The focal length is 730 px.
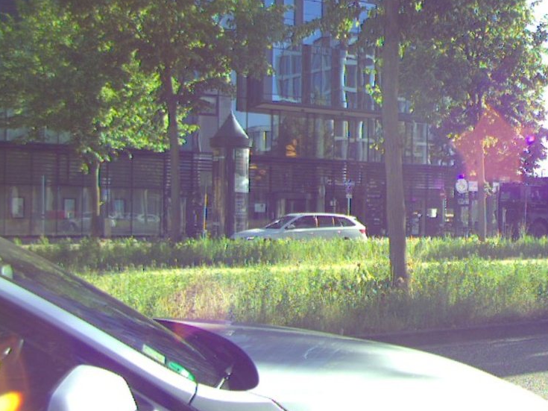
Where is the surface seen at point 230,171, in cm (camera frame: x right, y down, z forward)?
(-166, -129, 2986)

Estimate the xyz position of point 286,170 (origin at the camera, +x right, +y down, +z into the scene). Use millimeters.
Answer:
(1026, -2472, 53832)

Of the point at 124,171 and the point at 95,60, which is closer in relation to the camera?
the point at 95,60

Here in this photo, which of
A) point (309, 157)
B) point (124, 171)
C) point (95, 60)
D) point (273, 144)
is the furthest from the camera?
point (273, 144)

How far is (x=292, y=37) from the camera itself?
9194mm

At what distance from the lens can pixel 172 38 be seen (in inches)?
738

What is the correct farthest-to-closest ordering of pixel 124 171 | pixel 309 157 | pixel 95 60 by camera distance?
pixel 309 157 → pixel 124 171 → pixel 95 60

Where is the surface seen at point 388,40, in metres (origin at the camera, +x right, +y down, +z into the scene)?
(1.41, -1.95, 8.93)

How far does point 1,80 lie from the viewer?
28315mm

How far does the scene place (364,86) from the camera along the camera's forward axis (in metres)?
9.17

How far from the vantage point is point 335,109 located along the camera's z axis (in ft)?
161

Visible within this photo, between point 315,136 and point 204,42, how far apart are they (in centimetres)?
2923

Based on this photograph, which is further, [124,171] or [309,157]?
[309,157]

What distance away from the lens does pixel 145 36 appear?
20.9 meters

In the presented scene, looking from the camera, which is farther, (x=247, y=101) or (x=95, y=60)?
(x=247, y=101)

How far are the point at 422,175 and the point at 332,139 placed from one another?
24.5ft

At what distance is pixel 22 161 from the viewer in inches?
1676

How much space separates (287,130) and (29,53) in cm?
2498

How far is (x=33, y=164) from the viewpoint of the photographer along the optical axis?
4272 cm

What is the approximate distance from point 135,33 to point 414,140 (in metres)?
38.7

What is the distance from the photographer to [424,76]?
2062 cm

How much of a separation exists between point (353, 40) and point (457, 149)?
2816 centimetres

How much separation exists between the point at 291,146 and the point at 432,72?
30.6 metres
